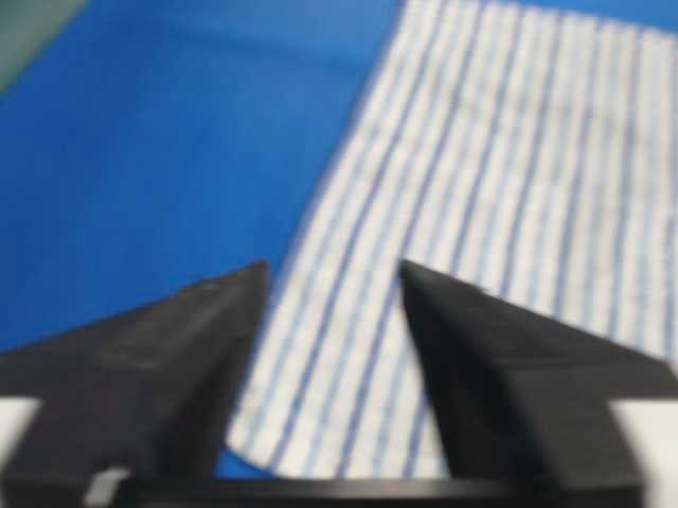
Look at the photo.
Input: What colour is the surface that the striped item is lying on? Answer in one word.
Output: blue
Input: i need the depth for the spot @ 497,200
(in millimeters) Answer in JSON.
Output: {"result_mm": 381}
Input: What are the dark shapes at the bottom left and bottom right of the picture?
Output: the gripper's fingers
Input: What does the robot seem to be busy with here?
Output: handling or folding cloth
